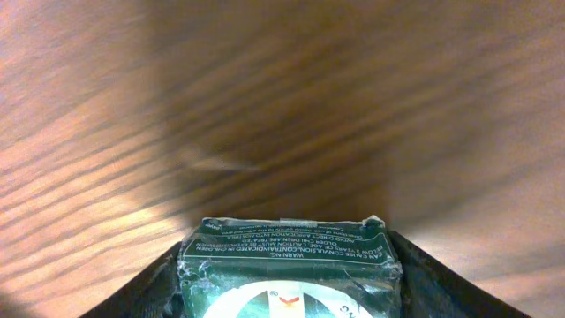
### Measure the straight-line distance from the point at 155,119 to the point at 324,124. (in centimetres)
5 cm

### What distance is there between the point at 342,193 and the point at 474,248? (in centimetres)
5 cm

### Straight-line distance, the point at 332,248 to the point at 196,79? (in centimetres)
6 cm

### Estimate depth: the point at 229,112. (in centimetres)
9 cm

### What's the distance to the point at 324,124 from the camera position? (in centimetres)
9 cm

